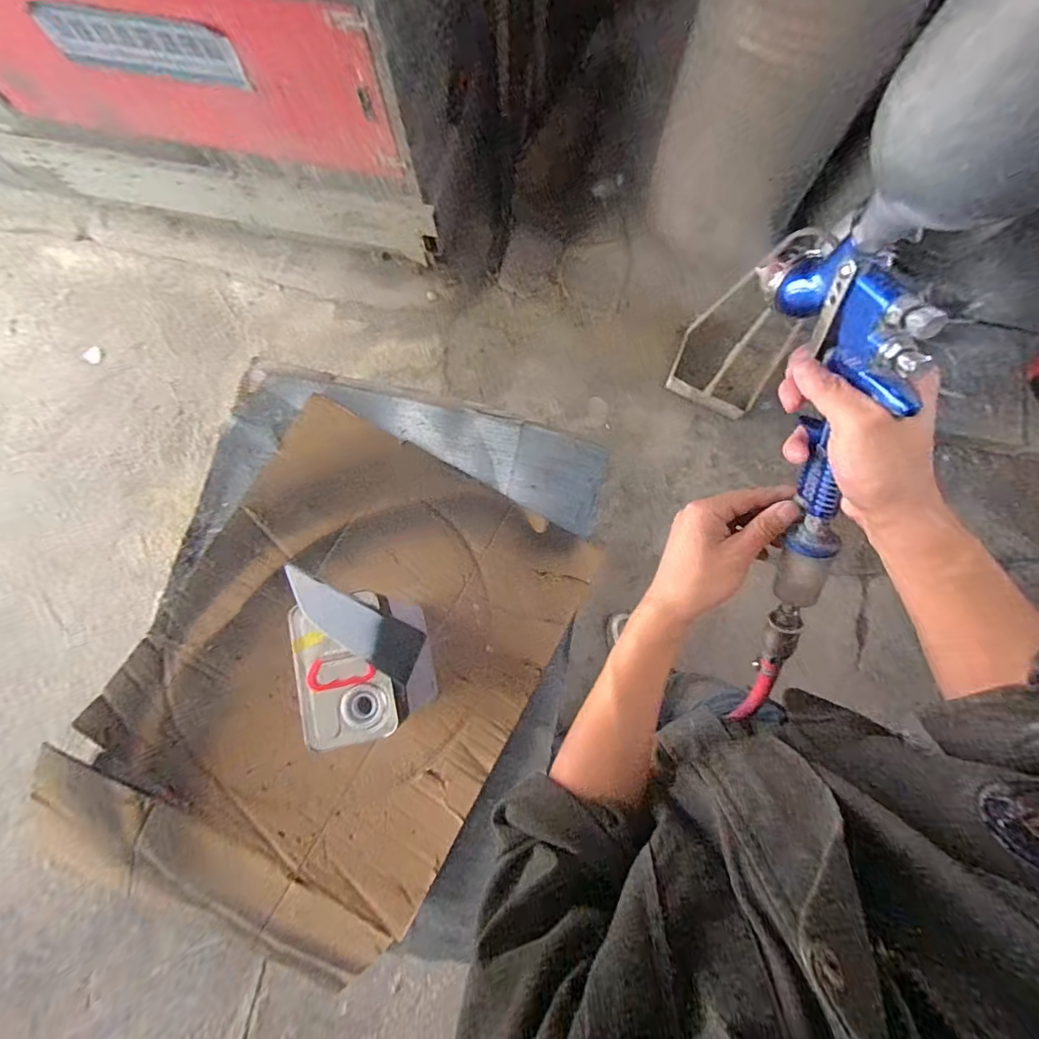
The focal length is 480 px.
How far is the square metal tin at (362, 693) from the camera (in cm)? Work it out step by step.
Opposite edges: (354, 592), (382, 740)
True size ≈ 21.3 cm
Apparent size = sqrt((382 - 354)^2 + (740 - 592)^2) = 151 px
Distance from the camera = focal length * true size / apparent size = 480 * 21.3 / 151 = 67.7 cm
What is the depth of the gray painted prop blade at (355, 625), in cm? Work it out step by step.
Opposite edges: (285, 572), (426, 643)
True size ≈ 18.5 cm
Apparent size = sqrt((426 - 285)^2 + (643 - 572)^2) = 158 px
Distance from the camera = focal length * true size / apparent size = 480 * 18.5 / 158 = 56.2 cm
